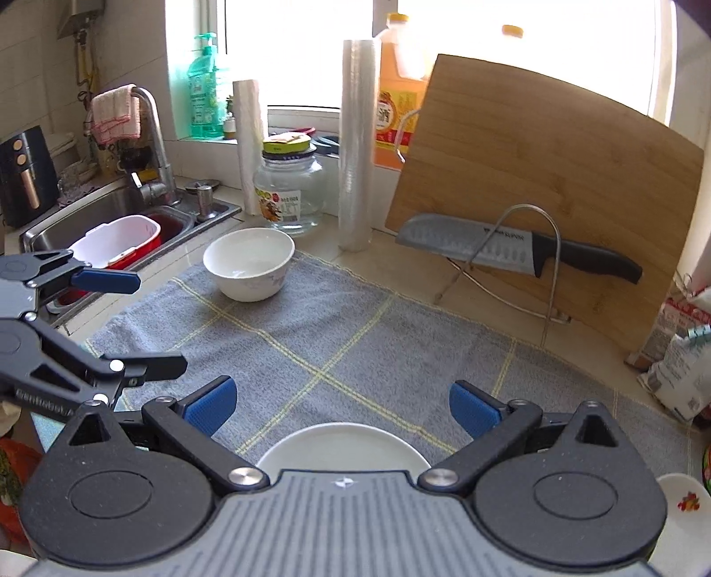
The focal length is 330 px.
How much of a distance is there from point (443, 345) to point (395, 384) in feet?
0.241

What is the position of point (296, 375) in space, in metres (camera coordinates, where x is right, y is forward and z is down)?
(-0.045, 0.307, 0.067)

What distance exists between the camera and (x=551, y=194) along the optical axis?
28.6cm

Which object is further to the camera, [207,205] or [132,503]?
[207,205]

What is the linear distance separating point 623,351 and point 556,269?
0.623 feet

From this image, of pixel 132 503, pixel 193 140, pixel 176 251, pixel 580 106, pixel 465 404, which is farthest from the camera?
pixel 193 140

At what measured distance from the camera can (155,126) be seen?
0.524m

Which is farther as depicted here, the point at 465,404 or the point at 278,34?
the point at 278,34

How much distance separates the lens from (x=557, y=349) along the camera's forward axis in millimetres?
328

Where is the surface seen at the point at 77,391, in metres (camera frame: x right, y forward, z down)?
(-0.114, 0.104, 0.037)

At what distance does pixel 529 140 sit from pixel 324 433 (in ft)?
1.140

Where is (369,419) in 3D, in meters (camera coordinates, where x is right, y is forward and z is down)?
(0.021, 0.271, 0.099)

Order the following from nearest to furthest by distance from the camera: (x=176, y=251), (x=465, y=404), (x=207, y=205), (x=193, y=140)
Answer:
(x=465, y=404) < (x=176, y=251) < (x=207, y=205) < (x=193, y=140)

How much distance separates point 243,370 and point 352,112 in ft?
1.053

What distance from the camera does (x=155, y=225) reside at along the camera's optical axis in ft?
1.742

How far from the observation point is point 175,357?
0.562ft

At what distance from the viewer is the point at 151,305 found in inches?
14.57

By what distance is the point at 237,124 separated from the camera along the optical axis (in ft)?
1.536

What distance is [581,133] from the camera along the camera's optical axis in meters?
0.248

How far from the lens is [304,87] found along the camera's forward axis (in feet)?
2.030

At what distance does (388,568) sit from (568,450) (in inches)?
1.81

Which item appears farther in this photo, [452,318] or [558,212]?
[452,318]

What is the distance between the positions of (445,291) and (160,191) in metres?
0.606
